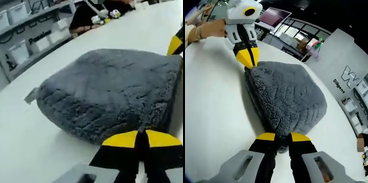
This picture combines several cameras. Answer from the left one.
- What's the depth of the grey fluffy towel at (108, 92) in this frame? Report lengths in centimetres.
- Approximately 16.4 centimetres.
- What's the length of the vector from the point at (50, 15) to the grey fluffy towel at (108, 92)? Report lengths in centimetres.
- Approximately 295.5 centimetres.
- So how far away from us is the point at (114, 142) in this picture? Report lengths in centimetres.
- Approximately 10.1 centimetres.
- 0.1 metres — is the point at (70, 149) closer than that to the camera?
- No.
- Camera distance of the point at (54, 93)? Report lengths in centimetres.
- Approximately 18.1 centimetres.
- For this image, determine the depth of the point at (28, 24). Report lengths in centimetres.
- Approximately 230.1 centimetres.
